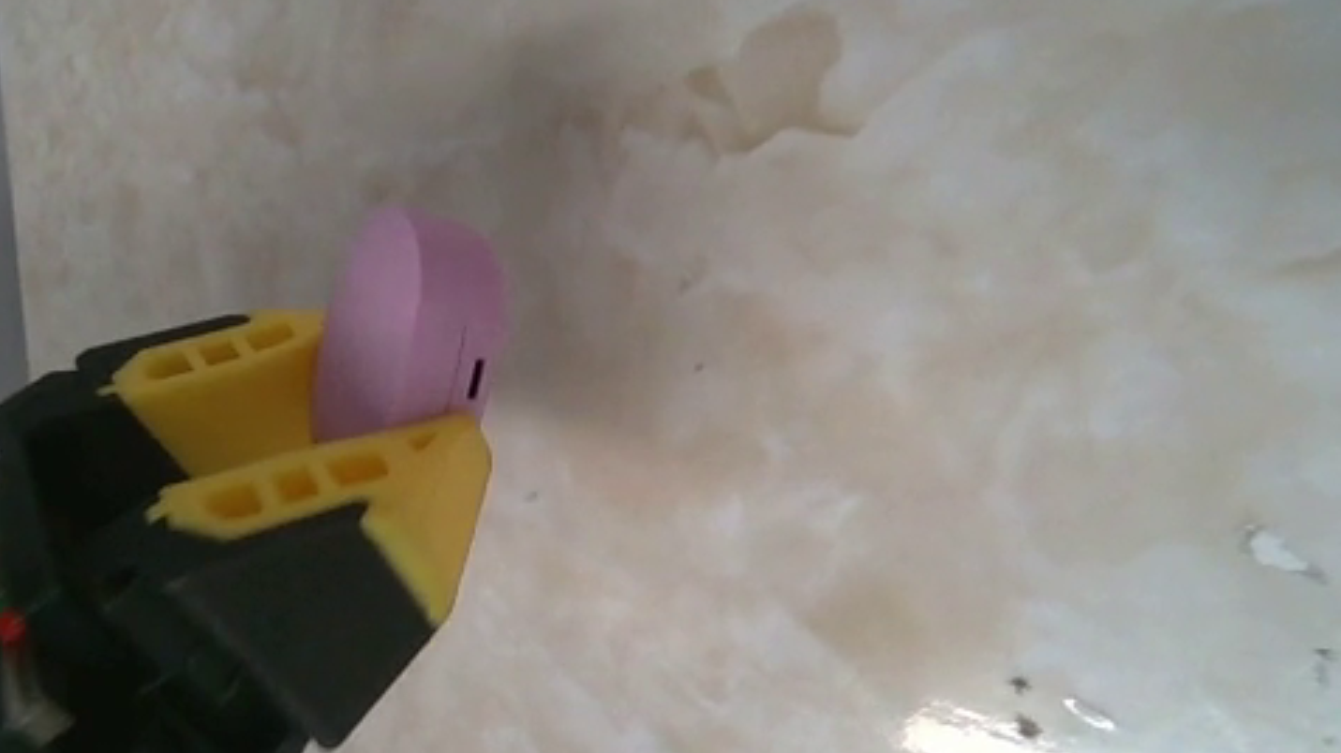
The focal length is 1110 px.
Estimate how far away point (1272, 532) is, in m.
0.17
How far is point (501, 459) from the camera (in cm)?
31.7
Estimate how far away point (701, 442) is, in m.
0.26
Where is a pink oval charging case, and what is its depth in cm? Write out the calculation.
Location: (417, 313)
Opposite edges: (392, 425), (441, 220)
Span in pixels = √((441 − 392)² + (425 − 220)²) = 211 px
True span ≈ 4.2 cm
Distance from the camera = focal length × true span / span in pixels = 1110 × 4.2 / 211 = 22.1 cm
